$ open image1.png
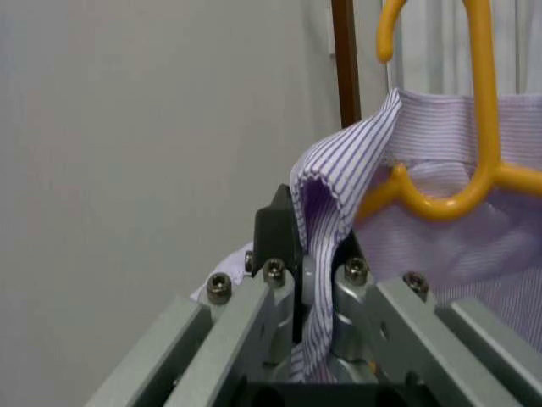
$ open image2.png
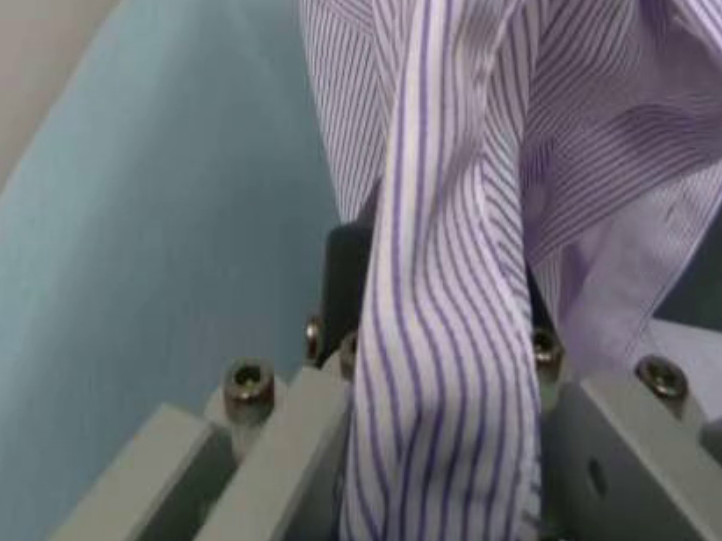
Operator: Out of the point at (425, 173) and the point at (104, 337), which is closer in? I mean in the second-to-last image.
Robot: The point at (425, 173).
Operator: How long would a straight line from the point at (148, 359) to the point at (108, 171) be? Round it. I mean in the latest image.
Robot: Approximately 13 cm.
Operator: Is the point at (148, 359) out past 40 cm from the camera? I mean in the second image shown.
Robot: Yep.
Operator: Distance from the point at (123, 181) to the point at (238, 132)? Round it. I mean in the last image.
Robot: Approximately 16 cm.
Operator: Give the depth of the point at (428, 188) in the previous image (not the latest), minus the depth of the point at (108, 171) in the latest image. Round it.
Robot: -32 cm.
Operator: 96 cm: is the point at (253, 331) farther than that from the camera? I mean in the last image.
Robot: Nope.
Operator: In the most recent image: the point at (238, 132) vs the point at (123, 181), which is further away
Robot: The point at (238, 132).
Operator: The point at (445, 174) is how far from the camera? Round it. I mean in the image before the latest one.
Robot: Approximately 16 cm.
